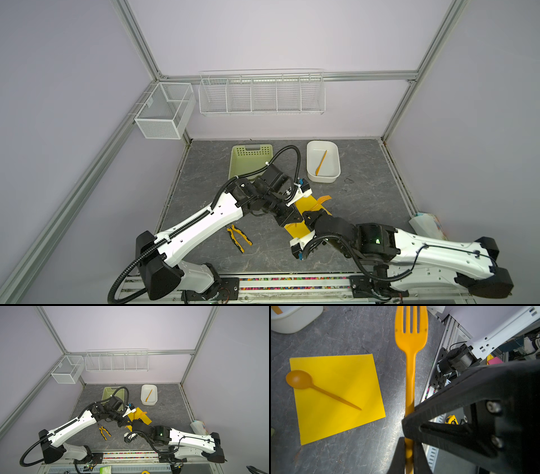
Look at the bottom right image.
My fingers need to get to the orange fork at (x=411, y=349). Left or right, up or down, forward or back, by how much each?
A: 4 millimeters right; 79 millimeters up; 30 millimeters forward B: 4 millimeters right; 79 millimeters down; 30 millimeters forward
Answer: A
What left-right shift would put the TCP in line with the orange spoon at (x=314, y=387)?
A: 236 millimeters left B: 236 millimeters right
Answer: A
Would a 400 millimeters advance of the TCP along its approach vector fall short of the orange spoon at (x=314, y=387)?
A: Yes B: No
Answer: B
